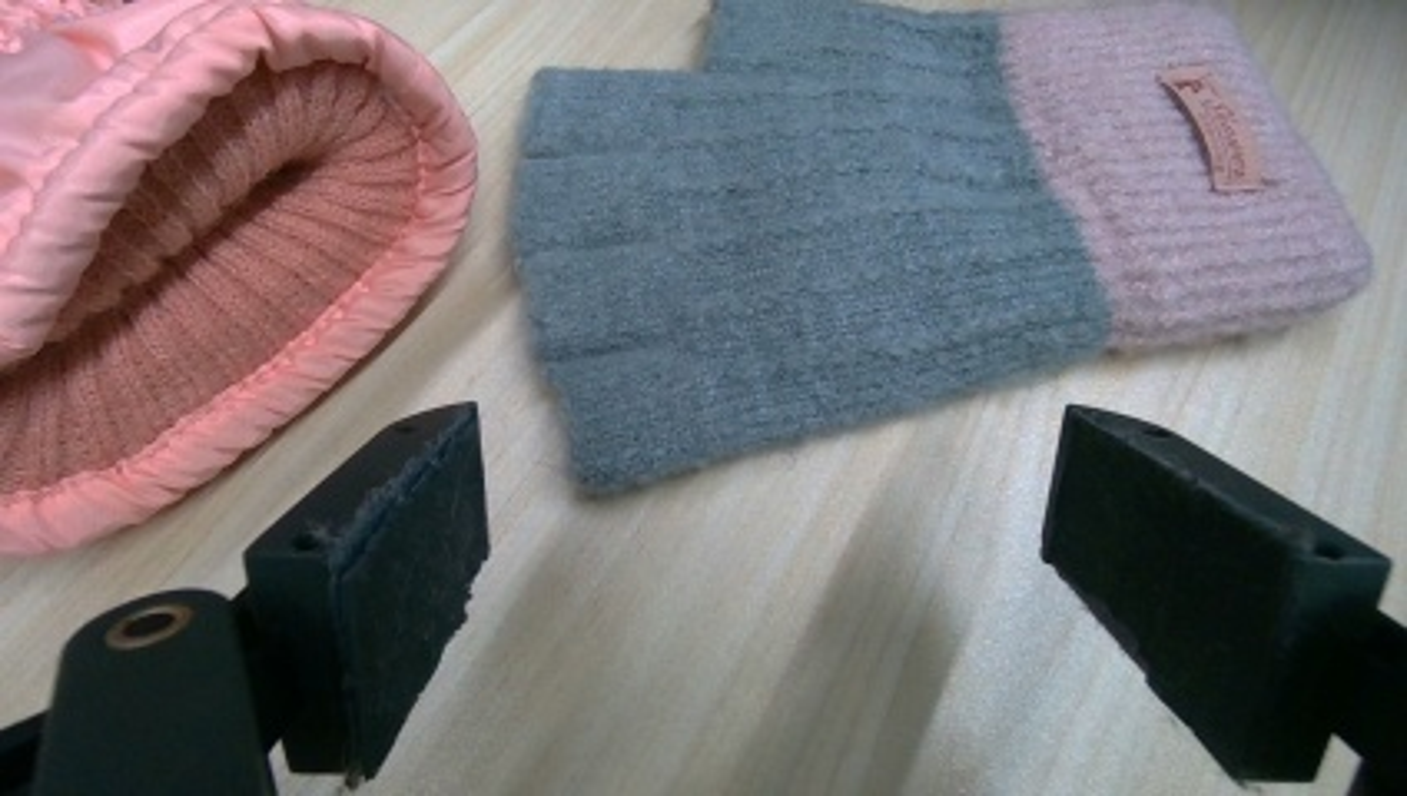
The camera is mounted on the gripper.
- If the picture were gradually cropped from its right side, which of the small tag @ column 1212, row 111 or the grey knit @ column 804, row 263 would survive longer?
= the grey knit
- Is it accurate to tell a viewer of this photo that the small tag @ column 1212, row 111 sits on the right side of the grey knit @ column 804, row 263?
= yes
